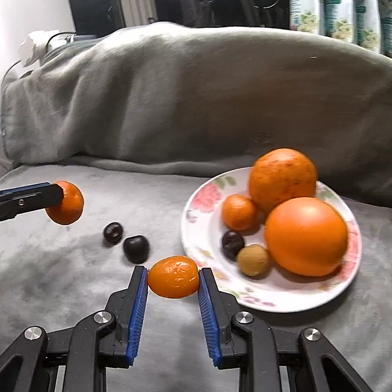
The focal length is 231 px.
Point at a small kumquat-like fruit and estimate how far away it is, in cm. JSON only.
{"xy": [173, 277], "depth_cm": 11.0}
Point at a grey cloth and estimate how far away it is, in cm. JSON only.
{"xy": [49, 279], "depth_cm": 22.3}
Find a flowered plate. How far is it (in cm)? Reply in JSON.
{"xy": [273, 301], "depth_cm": 14.8}
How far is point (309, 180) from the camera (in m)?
0.18
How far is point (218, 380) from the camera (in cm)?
13.2
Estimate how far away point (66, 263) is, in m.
0.23
